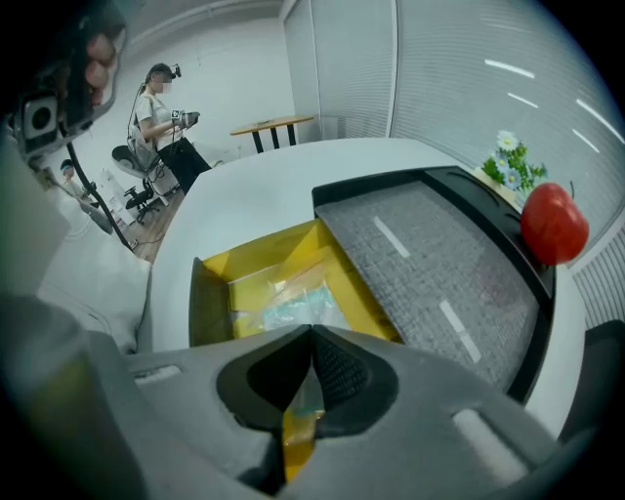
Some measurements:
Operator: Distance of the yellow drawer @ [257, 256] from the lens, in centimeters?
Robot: 14.1 centimeters
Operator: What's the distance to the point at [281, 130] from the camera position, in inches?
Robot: 92.0 inches
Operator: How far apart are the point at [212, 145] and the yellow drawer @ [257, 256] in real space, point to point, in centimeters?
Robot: 337.3 centimeters
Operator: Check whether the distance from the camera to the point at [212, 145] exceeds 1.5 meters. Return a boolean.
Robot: true
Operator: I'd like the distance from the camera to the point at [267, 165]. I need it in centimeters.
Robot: 37.2 centimeters
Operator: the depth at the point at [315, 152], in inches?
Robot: 16.0 inches
